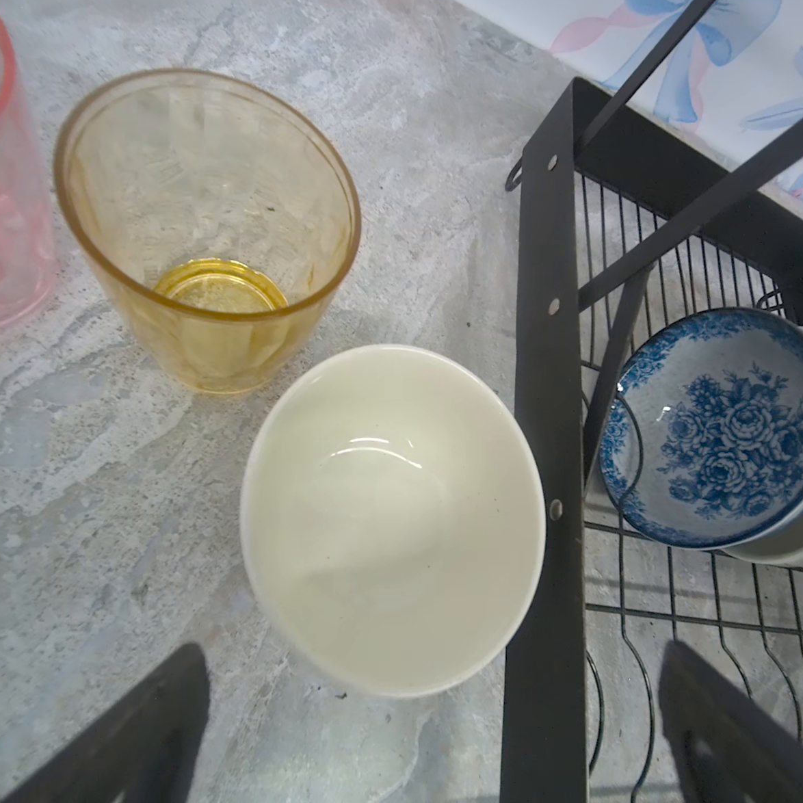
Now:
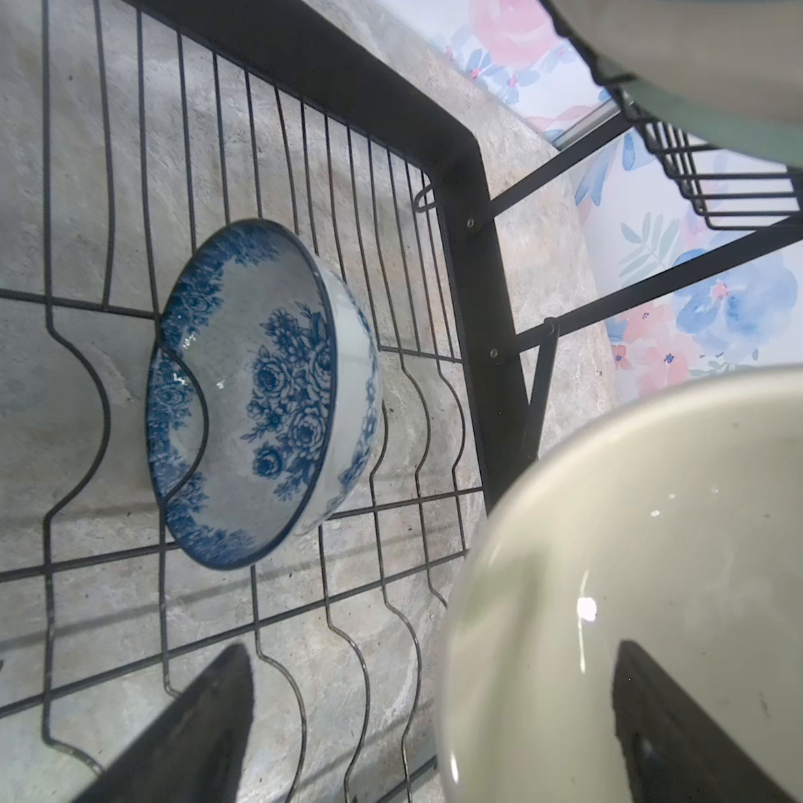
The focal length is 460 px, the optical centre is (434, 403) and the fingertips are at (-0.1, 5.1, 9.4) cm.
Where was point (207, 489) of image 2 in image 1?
[642, 499]
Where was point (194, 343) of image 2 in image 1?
[634, 395]
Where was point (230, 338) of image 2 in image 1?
[657, 394]
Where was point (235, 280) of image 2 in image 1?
[680, 351]
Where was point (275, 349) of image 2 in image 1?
[691, 406]
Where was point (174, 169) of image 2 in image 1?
[601, 281]
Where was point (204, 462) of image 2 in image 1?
[639, 481]
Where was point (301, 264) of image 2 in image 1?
[761, 339]
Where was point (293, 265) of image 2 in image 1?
[746, 340]
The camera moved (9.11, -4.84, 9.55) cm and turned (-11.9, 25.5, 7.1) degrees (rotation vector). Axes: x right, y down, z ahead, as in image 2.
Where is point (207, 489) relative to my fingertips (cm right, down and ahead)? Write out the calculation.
Same point in image 1: (642, 499)
Lens distortion: small
Corrected for the turn = (642, 499) rotated by (11.9, -25.5, -7.1) degrees = (426, 385)
Parallax in x = 426 - 207 = 219 px
Pixels from centre = 426 - 434 = -8 px
Depth = (focal length * move right - pixels from centre * move ahead) / parallax = (460 * 9.11 - (-8) * 9.55) / 219 = (4190.6 - (-76.4)) / 219 = 4267 / 219 = 19.5 cm
Right of the camera ≈ -9.6 cm
Down from the camera ≈ 3.4 cm
Offset = (right, down, depth) - fingertips = (-9.6, 3.4, 19.5) - (-0.1, 5.1, 9.4) = (-9.5, -1.7, 10.1) cm
Between the fingers? no
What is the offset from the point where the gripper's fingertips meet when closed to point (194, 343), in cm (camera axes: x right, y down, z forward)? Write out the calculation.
Same point in image 1: (634, 395)
Lens distortion: small
Corrected for the turn = (634, 395) rotated by (11.9, -25.5, -7.1) degrees = (412, 290)
Parallax in x = 412 - 194 = 218 px
Pixels from centre = 412 - 434 = -22 px
Depth = (focal length * move right - pixels from centre * move ahead) / parallax = (460 * 9.11 - (-22) * 9.55) / 218 = (4190.6 - (-210.1)) / 218 = 4400.7 / 218 = 20.2 cm
Right of the camera = (x - centre x) * depth / focal length = (194 - 434) * 20.2 / 460 = -10.5 cm
Down from the camera = (y - centre y) * depth / focal length = (343 - 403) * 20.2 / 460 = -2.6 cm
Offset = (right, down, depth) - fingertips = (-10.5, -2.6, 20.2) - (-0.1, 5.1, 9.4) = (-10.4, -7.7, 10.8) cm
Between the fingers? no
